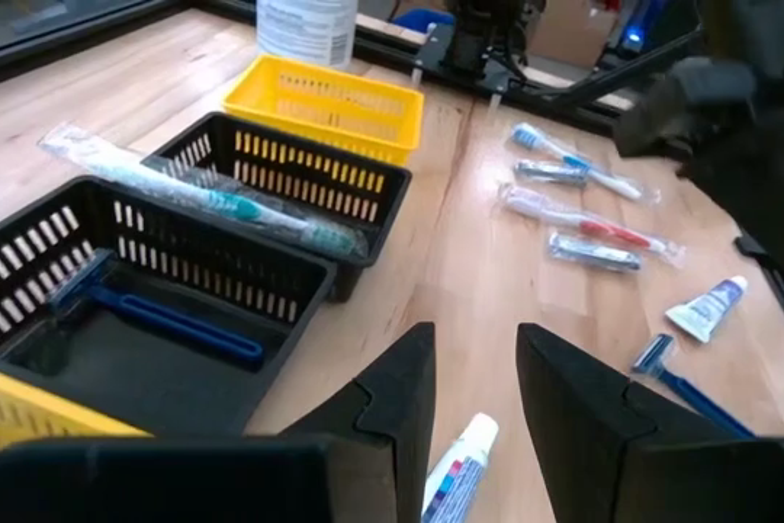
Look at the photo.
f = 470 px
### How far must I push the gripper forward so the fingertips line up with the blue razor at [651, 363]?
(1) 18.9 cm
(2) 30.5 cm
1

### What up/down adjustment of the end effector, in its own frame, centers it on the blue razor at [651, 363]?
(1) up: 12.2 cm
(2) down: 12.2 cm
2

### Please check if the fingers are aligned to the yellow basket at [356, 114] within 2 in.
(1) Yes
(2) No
2

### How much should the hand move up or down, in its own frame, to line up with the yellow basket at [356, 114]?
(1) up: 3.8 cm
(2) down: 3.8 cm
1

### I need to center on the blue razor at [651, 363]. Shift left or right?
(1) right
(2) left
1

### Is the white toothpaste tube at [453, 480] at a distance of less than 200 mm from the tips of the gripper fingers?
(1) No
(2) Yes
2

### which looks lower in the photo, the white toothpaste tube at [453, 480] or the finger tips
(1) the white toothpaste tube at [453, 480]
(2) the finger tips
1

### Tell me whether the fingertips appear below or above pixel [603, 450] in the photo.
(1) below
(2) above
2

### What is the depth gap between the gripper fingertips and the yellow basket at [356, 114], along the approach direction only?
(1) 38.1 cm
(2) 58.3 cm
1

